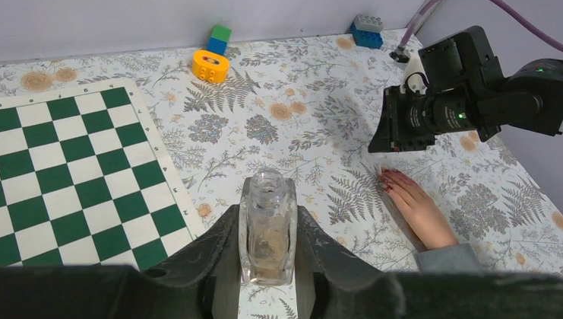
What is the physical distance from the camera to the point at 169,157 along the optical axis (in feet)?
1.584

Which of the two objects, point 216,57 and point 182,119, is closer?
point 182,119

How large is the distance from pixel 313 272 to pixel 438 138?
70.7 centimetres

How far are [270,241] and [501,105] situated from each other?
1.156 ft

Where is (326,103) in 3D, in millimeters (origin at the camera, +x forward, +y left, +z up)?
(647, -87, 108)

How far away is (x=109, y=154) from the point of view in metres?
0.455

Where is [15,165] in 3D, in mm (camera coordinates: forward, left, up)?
(409, 344, -8)

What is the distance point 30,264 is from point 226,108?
352 mm

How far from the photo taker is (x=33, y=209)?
38.9cm

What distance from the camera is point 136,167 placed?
0.458 metres

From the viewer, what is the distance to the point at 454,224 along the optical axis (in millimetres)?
588

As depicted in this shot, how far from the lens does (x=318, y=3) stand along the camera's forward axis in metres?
0.698

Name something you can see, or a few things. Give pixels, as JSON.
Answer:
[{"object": "clear glass bottle", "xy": [268, 229]}]

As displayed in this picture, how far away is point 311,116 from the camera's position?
0.616m

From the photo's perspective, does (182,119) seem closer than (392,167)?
Yes

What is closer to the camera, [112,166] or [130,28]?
[112,166]

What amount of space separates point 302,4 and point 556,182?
66.3cm

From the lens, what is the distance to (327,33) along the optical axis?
0.786 metres
